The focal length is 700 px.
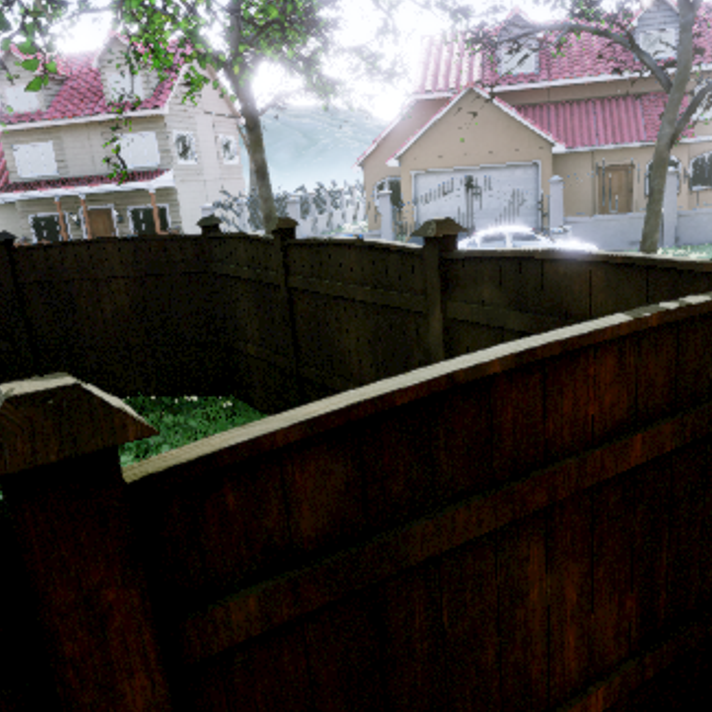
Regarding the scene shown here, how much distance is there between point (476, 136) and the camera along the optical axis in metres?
28.0

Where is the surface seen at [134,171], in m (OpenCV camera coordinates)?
(-9.60, -7.98, 31.79)

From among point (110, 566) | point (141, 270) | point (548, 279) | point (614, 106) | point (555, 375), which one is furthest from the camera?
point (614, 106)

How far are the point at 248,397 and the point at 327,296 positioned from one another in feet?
10.4

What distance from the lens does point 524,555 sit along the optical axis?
2.34m

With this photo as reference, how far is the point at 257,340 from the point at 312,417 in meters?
7.52

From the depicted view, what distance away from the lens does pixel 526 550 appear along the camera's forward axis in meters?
2.35

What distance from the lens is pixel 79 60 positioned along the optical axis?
3445 centimetres

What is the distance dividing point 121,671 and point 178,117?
109 ft

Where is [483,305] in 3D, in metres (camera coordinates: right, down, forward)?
(0.95, -0.37, 5.18)

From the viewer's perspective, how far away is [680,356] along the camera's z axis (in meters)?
2.63

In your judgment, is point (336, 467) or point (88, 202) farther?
point (88, 202)

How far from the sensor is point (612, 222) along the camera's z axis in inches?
933

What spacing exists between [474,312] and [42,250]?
781 cm

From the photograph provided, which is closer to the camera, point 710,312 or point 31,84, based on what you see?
point 710,312

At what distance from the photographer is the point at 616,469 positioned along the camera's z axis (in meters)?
2.48

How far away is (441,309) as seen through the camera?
5494 mm

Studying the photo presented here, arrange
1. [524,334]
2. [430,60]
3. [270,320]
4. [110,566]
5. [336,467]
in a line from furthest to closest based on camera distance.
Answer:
[430,60], [270,320], [524,334], [336,467], [110,566]

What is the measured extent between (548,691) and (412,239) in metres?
27.2

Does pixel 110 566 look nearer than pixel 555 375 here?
Yes

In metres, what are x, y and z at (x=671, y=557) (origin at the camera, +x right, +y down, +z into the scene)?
(1.33, 0.85, 2.84)

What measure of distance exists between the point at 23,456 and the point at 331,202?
146 ft

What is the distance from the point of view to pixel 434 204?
2916cm
